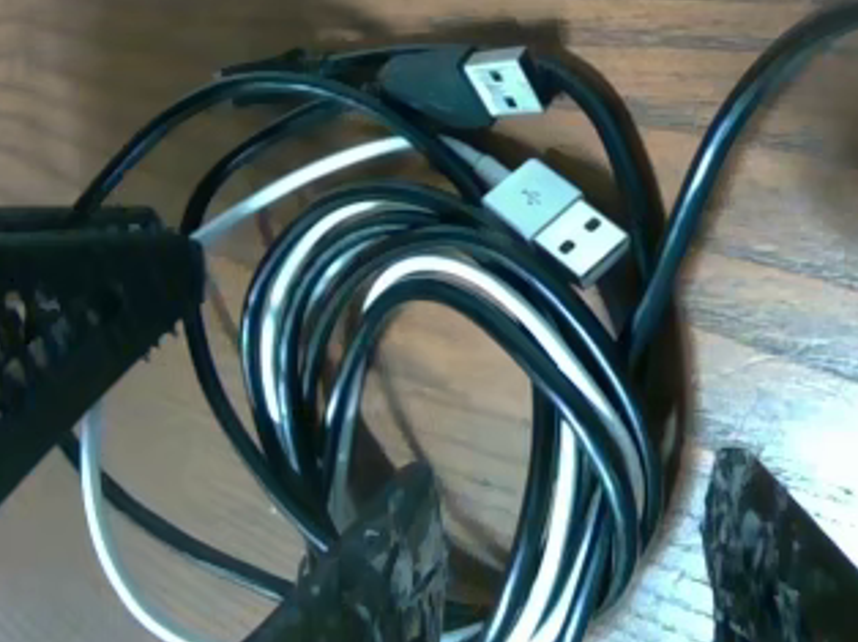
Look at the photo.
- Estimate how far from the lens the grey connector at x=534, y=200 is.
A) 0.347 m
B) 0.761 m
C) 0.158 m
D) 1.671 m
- C)
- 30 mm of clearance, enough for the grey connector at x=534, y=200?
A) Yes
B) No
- A)
